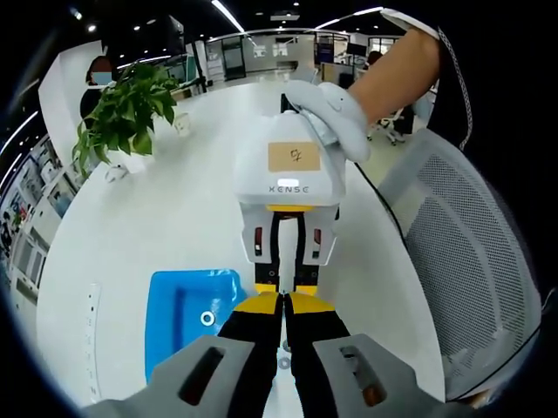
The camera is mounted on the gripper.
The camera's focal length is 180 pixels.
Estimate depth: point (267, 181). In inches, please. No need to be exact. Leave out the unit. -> 4
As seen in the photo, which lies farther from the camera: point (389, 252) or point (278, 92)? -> point (278, 92)
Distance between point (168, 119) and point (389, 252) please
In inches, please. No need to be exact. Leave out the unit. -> 25
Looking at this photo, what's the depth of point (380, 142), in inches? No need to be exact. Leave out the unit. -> 75
